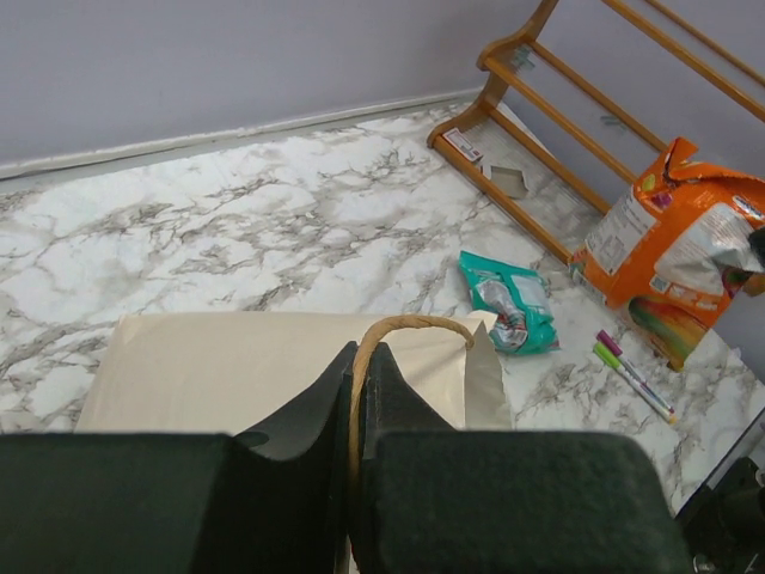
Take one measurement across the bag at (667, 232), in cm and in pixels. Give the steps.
Physical size: about 10.2 cm
Endpoints: (624, 196), (737, 291)
Size in pixels = sqrt((737 - 624)^2 + (291 - 196)^2) = 148 px
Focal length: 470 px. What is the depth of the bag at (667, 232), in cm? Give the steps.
Distance = focal length * physical size / size in pixels = 470 * 10.2 / 148 = 32.4 cm
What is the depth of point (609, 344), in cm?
66.2
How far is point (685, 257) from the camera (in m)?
0.327
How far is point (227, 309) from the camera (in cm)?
52.5
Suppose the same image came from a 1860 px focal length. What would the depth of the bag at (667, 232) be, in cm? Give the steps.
Distance = focal length * physical size / size in pixels = 1860 * 10.2 / 148 = 128.2 cm
